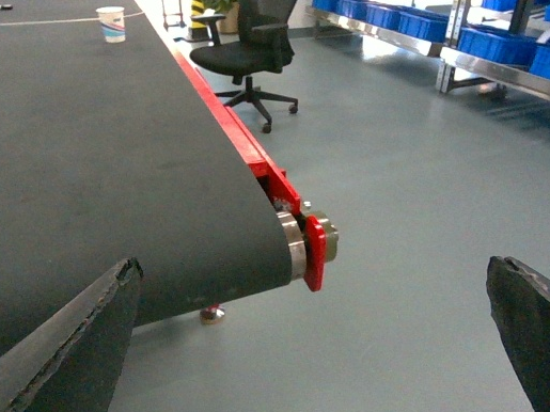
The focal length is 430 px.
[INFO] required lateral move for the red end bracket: right
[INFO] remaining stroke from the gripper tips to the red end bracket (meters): 0.311
